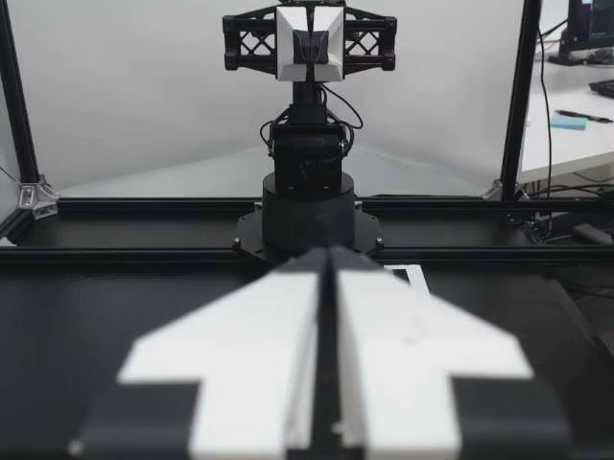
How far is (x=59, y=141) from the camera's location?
3.061ft

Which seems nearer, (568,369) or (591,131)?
(568,369)

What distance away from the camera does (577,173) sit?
1.109m

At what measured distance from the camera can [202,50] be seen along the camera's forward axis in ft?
2.879

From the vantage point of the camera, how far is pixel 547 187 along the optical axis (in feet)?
3.395

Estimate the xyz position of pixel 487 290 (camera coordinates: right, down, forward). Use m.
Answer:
(0.184, 0.073, 0.699)

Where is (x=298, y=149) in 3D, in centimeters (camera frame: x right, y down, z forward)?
(-2.8, -8.0, 63.3)

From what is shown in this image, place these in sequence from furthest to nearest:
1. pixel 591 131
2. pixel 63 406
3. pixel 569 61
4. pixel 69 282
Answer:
pixel 569 61, pixel 591 131, pixel 69 282, pixel 63 406

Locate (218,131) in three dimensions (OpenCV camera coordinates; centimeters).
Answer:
(-16.4, -14.5, 93.4)

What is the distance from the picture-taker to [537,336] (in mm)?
621

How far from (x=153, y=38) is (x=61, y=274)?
0.362m

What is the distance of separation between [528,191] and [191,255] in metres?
0.588

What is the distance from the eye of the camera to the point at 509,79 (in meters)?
0.893

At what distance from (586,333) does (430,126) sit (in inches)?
16.33

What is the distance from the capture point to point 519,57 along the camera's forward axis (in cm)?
85.4

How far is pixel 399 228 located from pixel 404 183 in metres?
0.144

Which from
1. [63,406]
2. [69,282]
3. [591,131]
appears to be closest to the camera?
[63,406]

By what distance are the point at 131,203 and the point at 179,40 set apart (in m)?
0.246

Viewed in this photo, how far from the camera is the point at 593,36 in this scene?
4.589ft

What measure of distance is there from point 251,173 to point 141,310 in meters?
0.362

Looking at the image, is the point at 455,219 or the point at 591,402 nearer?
the point at 591,402

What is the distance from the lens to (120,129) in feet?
3.046

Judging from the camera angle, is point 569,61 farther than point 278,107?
Yes
